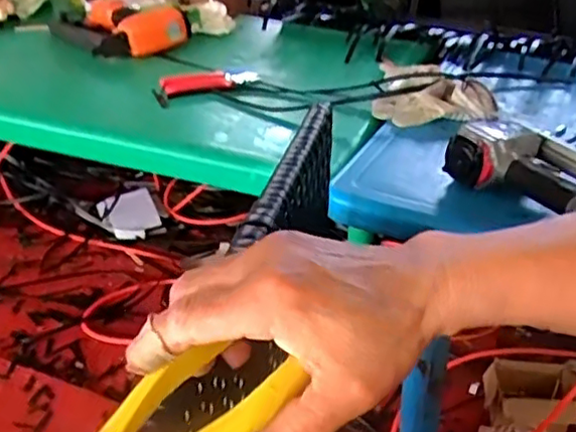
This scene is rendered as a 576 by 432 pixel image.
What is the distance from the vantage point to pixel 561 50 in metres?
0.978

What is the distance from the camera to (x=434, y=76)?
891 millimetres

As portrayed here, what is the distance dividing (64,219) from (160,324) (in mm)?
1377

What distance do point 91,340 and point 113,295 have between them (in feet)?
0.440

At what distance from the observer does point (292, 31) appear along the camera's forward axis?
121.9 cm

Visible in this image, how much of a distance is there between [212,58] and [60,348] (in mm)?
586

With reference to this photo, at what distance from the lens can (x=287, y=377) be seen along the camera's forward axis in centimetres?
24.6

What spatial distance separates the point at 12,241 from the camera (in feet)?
4.980

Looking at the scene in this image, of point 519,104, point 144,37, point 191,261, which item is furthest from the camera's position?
point 191,261

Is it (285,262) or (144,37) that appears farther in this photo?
(144,37)

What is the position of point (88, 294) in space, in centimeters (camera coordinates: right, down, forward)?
(-40.2, 16.2, 135.1)

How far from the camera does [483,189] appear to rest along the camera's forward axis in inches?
27.42

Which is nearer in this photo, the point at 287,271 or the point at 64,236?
the point at 287,271

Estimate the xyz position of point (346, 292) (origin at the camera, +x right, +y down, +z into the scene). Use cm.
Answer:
(2.3, 3.0, 24.9)

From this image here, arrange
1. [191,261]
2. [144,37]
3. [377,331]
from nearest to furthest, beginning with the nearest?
[377,331], [144,37], [191,261]

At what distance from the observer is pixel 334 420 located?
23.8 centimetres

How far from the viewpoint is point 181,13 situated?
1099 millimetres

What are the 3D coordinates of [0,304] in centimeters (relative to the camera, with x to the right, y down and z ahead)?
(-56.3, 17.8, 133.3)

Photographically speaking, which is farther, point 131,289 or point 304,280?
point 131,289

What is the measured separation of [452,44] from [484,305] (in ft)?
2.850

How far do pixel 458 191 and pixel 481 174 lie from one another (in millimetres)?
34

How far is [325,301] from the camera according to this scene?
24.5 centimetres

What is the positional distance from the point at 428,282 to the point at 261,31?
100.7 centimetres
